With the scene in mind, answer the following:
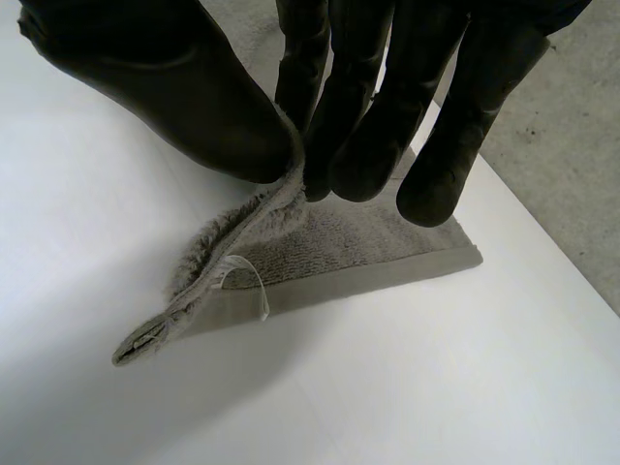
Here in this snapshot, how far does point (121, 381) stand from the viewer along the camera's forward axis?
0.211m

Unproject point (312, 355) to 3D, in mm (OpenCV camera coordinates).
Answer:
(4, 92, 279)

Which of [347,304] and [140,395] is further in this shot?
[347,304]

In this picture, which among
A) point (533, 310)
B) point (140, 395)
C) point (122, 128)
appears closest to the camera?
point (140, 395)

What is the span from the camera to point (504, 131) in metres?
0.598

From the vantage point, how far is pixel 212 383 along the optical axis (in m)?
0.235

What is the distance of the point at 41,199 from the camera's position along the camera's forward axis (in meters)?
0.247

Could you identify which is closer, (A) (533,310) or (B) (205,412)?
(B) (205,412)

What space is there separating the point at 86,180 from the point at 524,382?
42.9 cm

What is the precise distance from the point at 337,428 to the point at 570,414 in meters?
0.281

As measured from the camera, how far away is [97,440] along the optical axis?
191 mm

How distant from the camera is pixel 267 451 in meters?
0.226

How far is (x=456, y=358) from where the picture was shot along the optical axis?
345 millimetres

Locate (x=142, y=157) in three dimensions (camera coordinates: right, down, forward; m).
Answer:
(-0.130, -0.057, 0.301)

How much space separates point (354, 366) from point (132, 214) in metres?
0.199

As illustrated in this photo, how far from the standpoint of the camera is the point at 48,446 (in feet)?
0.594

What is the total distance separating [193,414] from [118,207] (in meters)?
0.149
